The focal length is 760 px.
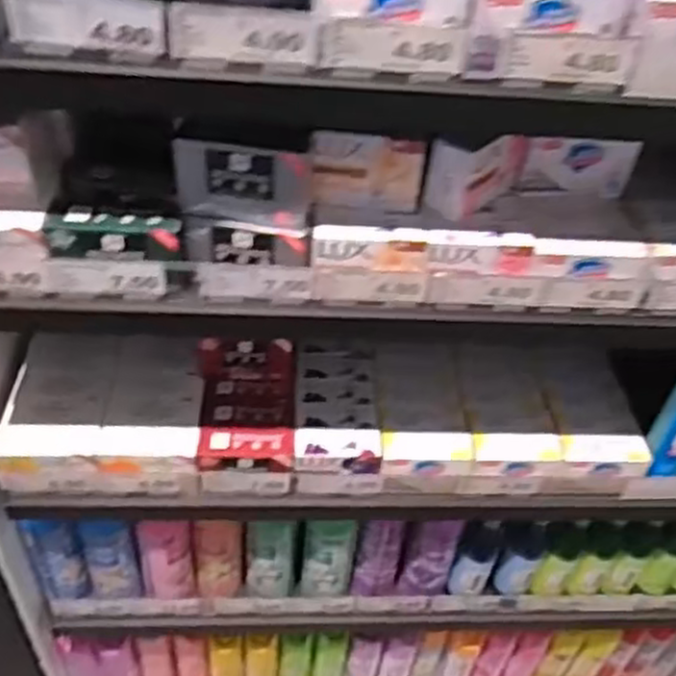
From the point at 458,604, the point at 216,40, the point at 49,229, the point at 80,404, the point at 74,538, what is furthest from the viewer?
the point at 458,604

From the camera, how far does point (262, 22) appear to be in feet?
1.56

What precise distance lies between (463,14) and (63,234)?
0.33 meters

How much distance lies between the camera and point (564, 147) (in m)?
0.63

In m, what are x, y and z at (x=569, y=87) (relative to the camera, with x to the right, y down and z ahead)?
(0.156, -0.169, 0.510)

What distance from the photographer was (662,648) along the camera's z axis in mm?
1167

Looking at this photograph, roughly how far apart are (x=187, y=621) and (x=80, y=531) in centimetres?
20.6

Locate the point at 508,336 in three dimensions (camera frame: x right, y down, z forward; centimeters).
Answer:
(21.1, -0.2, 94.1)

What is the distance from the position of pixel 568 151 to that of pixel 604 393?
0.34 m

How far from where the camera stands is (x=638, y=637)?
112.4cm

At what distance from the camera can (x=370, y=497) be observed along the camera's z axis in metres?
0.82

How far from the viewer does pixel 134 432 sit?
2.520ft

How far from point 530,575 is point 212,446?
1.561 feet

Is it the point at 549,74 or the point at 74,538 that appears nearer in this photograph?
the point at 549,74

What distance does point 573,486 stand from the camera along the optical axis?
32.73 inches

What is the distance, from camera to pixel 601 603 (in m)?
1.02

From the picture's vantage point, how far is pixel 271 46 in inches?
19.02

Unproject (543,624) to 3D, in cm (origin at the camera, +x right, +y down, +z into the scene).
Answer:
(29.4, 40.9, 108.2)

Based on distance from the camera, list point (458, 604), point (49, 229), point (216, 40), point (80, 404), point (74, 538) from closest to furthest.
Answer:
1. point (216, 40)
2. point (49, 229)
3. point (80, 404)
4. point (74, 538)
5. point (458, 604)

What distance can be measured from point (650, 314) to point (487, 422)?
0.24 metres

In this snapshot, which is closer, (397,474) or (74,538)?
(397,474)

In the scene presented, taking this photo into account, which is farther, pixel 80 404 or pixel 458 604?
pixel 458 604

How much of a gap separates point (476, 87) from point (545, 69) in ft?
0.15
